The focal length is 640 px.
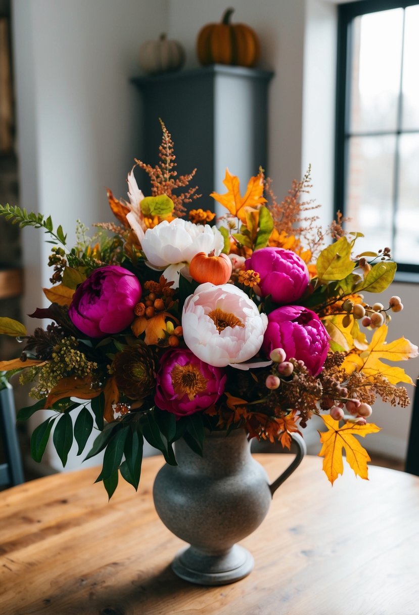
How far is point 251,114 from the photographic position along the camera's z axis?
9.61 ft

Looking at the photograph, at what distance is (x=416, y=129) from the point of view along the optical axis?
2914 mm

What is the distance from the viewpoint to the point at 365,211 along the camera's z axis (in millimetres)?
3178

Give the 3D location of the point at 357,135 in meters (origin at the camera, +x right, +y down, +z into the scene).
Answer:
(0.72, -0.83, 3.09)

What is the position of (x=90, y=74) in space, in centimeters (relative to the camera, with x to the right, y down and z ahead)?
(-54, -105, 286)

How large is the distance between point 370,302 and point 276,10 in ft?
4.56

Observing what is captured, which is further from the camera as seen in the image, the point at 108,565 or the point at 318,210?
the point at 318,210

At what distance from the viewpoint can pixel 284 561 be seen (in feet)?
3.43

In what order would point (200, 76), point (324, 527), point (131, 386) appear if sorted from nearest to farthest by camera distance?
point (131, 386)
point (324, 527)
point (200, 76)

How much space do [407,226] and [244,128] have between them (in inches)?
35.6

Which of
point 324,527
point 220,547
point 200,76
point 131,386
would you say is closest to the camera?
point 131,386

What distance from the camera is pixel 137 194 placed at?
3.16 feet

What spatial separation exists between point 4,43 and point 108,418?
7.80 ft

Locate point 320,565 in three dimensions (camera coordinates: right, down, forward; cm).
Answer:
(18, 42, 103)

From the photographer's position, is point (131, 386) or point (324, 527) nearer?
point (131, 386)

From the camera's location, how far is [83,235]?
0.98 metres

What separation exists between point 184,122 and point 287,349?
2274 millimetres

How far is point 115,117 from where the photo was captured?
3.00m

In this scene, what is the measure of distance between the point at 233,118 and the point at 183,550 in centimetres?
217

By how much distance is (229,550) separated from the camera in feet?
3.34

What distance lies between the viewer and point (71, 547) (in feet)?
3.59

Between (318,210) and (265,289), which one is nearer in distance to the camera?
(265,289)

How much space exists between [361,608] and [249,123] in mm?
2380
